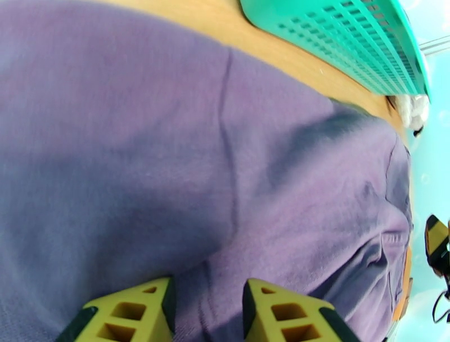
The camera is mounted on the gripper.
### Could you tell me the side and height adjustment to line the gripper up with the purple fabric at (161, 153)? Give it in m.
left by 0.023 meters, up by 0.047 meters

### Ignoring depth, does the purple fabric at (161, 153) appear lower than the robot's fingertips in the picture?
no

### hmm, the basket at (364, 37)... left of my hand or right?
right

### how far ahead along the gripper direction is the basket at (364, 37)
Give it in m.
0.107 meters

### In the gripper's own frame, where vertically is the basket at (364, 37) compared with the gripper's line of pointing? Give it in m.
up by 0.119 meters

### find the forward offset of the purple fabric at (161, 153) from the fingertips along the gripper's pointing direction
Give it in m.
0.032 meters

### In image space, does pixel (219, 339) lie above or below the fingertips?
below

